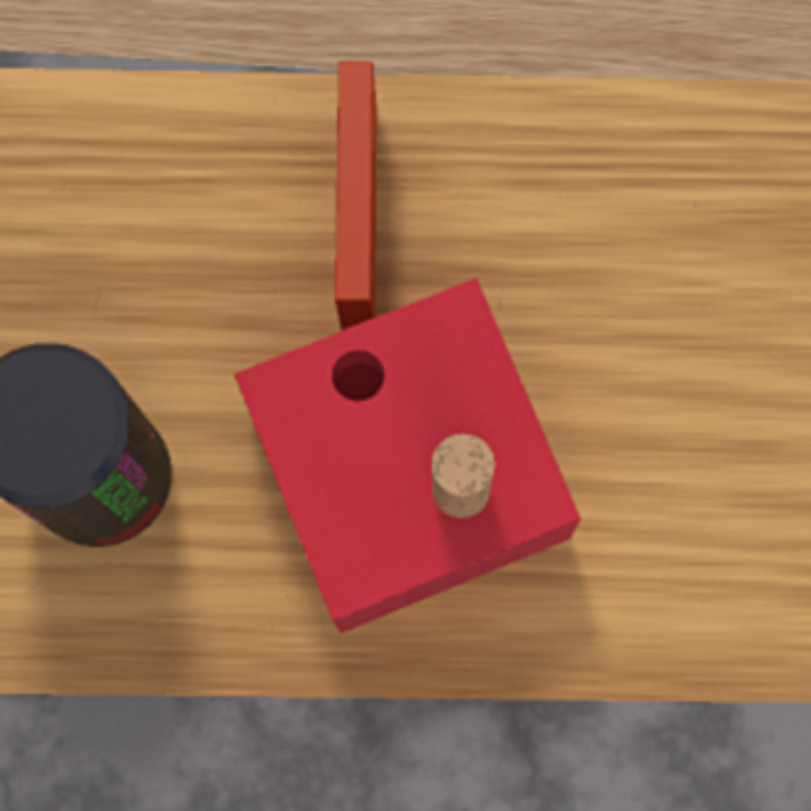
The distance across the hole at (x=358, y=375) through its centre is 23 mm.
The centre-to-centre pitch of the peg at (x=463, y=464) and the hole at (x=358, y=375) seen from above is 66 mm.
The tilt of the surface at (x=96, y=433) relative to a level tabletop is 0°.
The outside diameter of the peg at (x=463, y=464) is 24 mm.
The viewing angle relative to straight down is 13°.
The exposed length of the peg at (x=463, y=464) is 57 mm.
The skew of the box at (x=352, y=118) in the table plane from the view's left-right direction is 90°.
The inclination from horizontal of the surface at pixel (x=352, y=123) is 1°.
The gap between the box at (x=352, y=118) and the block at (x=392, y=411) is 9 mm.
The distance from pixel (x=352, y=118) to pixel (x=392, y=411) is 136 mm.
